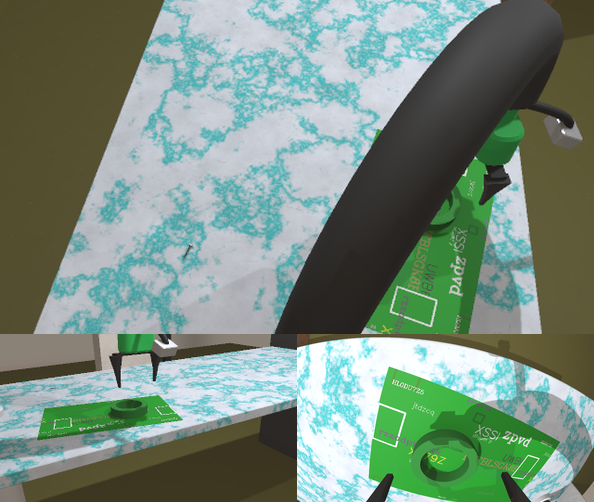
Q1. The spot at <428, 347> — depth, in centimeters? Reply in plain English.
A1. Looks like 15.9 cm.

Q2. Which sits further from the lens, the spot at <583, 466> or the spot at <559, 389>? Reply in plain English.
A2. The spot at <583, 466> lies farther out.

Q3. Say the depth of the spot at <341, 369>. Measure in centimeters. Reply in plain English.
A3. Roughly 15.8 cm.

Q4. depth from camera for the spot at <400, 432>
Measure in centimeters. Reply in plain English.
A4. Somewhere near 20.3 cm.

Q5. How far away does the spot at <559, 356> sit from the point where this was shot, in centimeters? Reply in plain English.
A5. About 76.9 cm from the camera.

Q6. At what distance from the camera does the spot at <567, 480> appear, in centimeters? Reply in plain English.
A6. Somewhere near 31.4 cm.

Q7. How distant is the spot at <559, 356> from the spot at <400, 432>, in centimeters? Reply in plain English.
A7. I get 126.4 cm.

